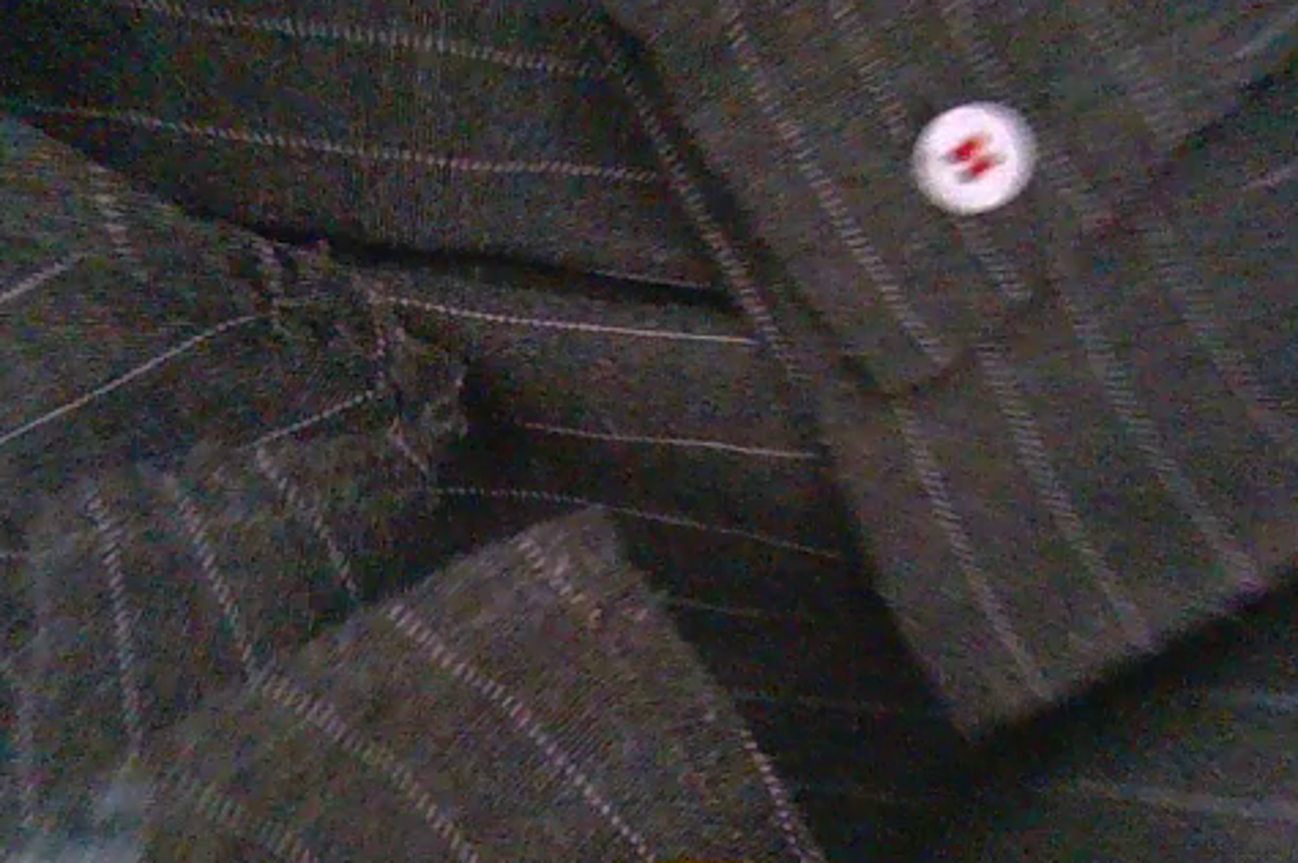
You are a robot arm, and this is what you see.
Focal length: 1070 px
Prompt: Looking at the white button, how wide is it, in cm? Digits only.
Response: 1.3

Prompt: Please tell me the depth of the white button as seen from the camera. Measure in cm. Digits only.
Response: 11.2

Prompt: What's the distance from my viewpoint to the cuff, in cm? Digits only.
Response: 11.3

